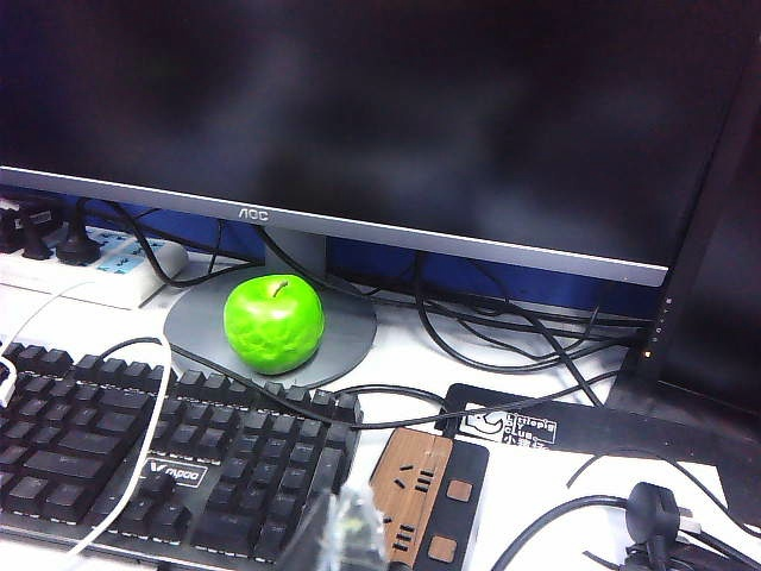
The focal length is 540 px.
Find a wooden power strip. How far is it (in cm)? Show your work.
Pixel: (422, 493)
Endpoints: (374, 491), (476, 513)
Size in the image = √((476 - 374)² + (513 - 491)²) = 104 px
Actual size ≈ 6.4 cm
Distance = focal length · actual size / size in the image = 540 · 6.4 / 104 = 33.2 cm
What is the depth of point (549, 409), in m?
0.448
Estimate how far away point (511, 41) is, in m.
0.331
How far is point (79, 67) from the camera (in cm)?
39.7
